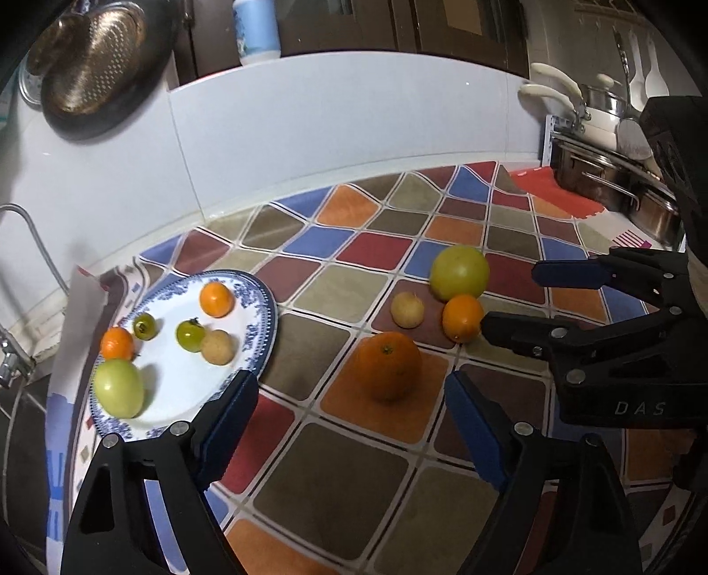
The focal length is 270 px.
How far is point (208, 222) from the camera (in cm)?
32.7
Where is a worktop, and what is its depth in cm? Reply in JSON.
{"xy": [336, 478], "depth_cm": 12.8}
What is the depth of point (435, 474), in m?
0.122
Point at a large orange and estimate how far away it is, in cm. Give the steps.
Location: (390, 365)
Endpoints: (381, 333), (398, 399)
Apparent span = sqrt((398 - 381)^2 + (399 - 333)^2) = 68 px
Real span ≈ 4.1 cm
Distance = focal length * real span / apparent span = 270 * 4.1 / 68 = 16.3 cm
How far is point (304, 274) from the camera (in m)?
0.277
